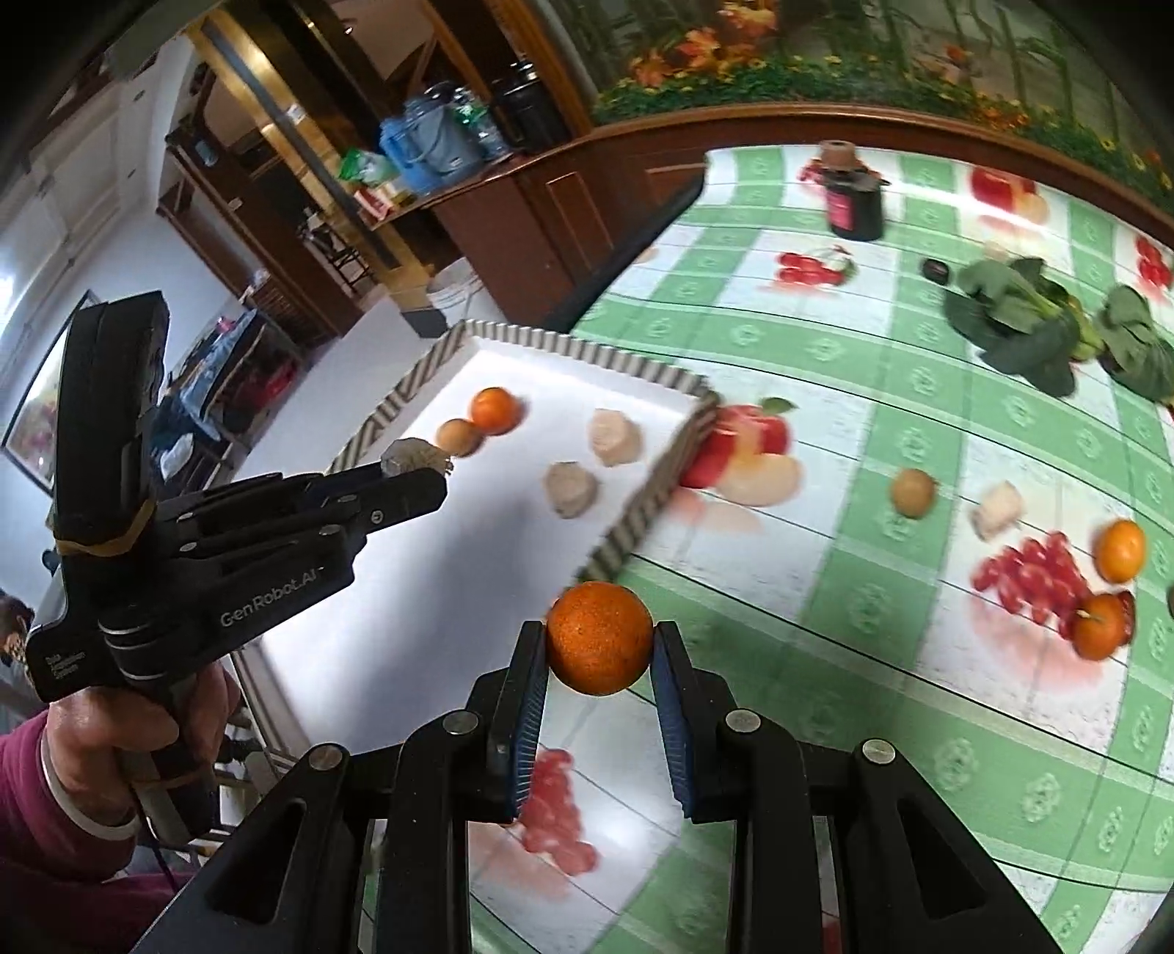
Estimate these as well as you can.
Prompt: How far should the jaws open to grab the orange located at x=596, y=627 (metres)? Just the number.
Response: 0.027

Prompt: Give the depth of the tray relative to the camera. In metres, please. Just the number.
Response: 0.251

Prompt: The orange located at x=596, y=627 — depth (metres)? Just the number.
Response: 0.112

